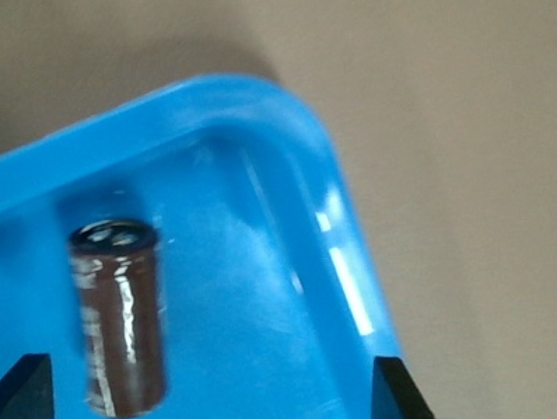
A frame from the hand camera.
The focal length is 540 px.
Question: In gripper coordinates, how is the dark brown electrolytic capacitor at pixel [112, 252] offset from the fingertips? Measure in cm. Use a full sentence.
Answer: The hand-frame displacement from the fingertips to the dark brown electrolytic capacitor at pixel [112, 252] is 3.1 cm left, 4.0 cm up and 0.7 cm forward.

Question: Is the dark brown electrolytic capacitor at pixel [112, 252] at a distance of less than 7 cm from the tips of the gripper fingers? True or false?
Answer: True.

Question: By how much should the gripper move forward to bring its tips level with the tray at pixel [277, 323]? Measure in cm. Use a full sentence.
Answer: Ignoring sideways offset, the tray is ahead of the fingertips along the gripper's pointing direction by 4.9 cm.

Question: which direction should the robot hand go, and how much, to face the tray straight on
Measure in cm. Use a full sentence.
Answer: For the TCP to aim directly at the tray, the required in-plane correction is 2.2 cm right and 0.2 cm up.

